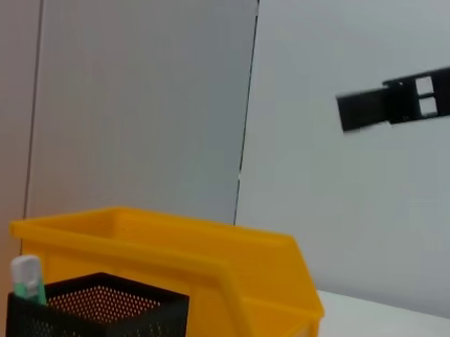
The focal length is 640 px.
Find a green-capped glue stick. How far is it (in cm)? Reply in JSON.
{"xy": [25, 275], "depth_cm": 34.9}
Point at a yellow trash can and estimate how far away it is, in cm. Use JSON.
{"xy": [202, 262], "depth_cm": 42.8}
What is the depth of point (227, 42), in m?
0.835
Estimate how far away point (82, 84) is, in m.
0.594
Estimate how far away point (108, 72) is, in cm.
62.5
